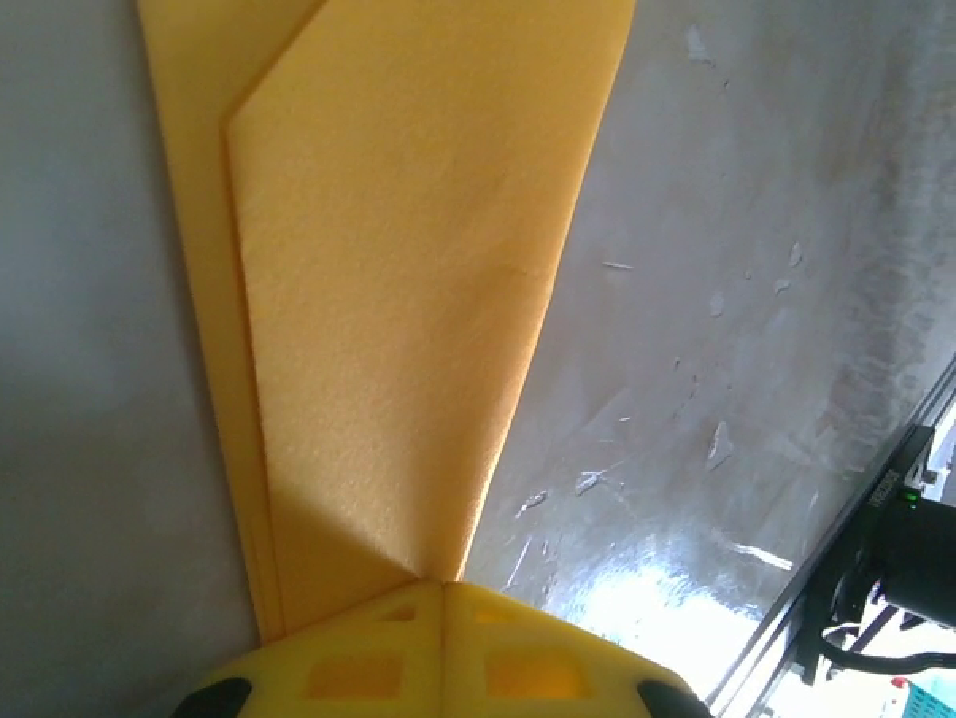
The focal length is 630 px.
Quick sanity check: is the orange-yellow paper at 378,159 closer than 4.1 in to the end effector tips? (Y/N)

Y

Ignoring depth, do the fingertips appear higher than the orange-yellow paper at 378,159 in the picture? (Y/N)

N

